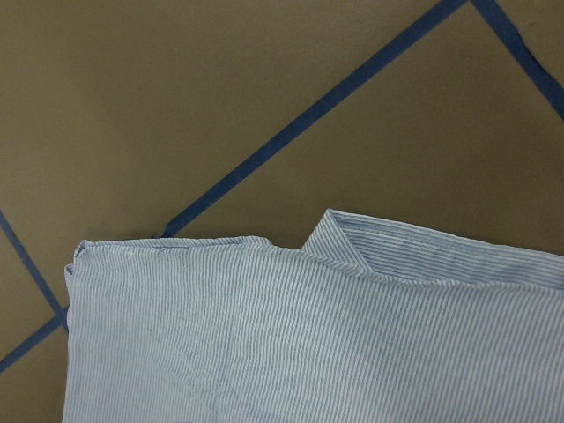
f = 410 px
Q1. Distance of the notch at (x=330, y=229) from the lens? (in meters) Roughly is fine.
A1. 0.26 meters

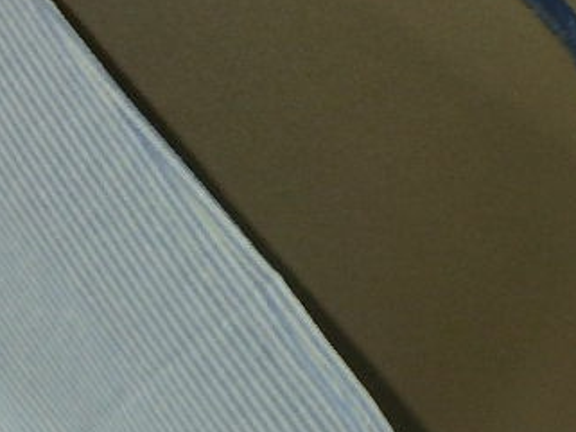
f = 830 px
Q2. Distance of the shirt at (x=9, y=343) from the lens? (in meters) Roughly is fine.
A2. 0.22 meters

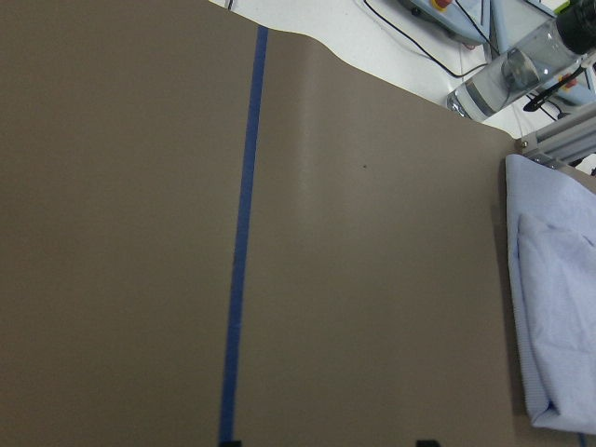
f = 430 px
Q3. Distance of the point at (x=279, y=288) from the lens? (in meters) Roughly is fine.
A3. 0.34 meters

